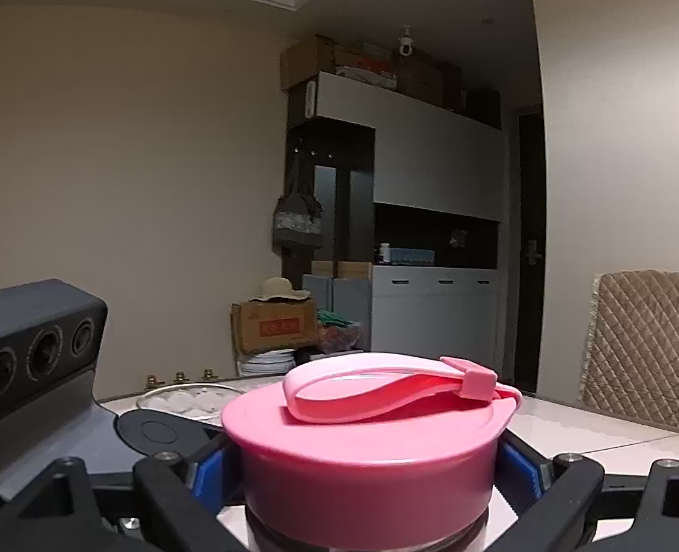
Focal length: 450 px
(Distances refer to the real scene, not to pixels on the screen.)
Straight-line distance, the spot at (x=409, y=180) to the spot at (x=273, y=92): 0.97 m.
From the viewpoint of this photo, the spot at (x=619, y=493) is 0.08 m away.
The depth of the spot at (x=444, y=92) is 2.79 m.
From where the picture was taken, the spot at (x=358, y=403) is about 0.12 m away.
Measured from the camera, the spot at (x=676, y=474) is 0.07 m away.
